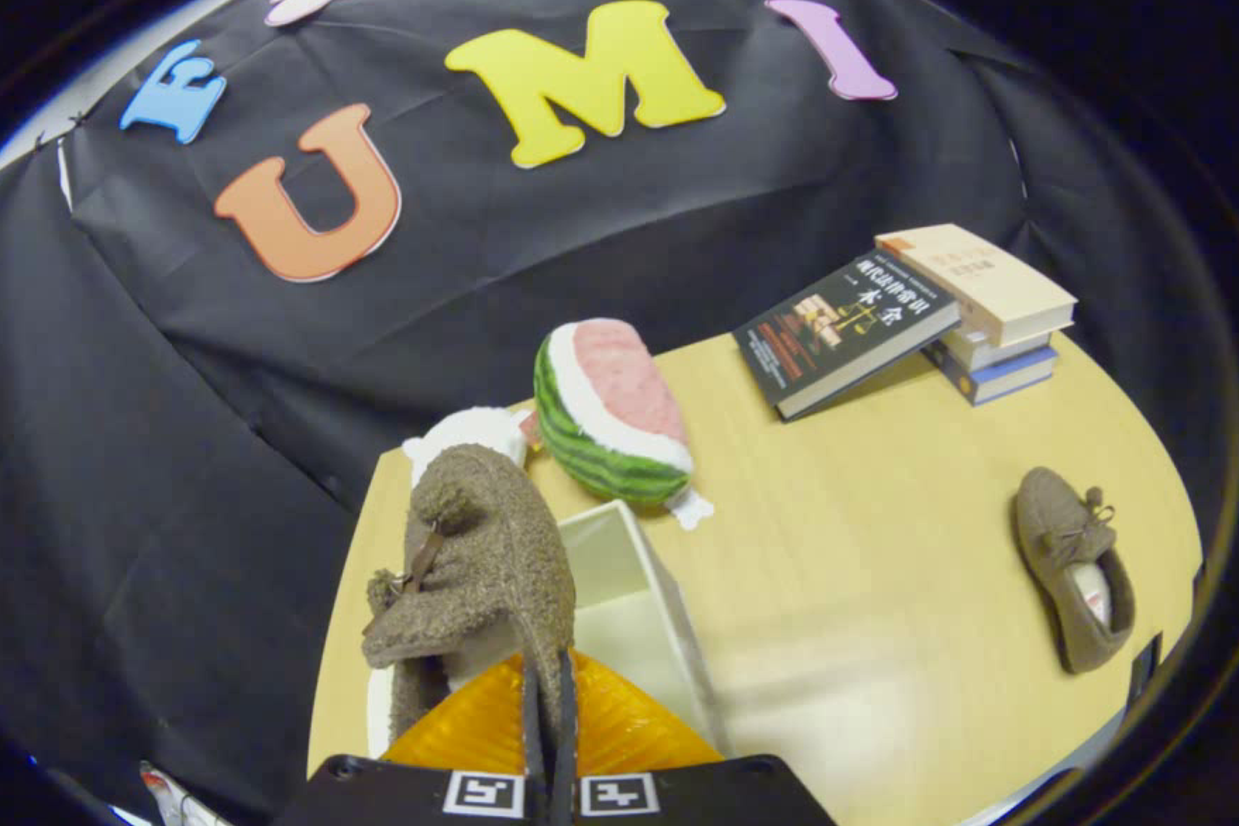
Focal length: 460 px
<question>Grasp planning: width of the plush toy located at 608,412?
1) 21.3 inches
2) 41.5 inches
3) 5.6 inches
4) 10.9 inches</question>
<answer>3</answer>
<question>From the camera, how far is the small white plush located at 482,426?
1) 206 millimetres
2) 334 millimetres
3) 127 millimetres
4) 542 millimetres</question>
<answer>4</answer>
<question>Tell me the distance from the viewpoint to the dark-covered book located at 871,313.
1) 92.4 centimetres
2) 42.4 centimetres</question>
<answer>2</answer>
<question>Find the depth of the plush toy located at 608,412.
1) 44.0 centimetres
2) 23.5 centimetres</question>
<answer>1</answer>
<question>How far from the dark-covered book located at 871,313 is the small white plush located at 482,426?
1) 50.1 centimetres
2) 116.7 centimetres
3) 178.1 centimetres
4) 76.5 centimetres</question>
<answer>1</answer>
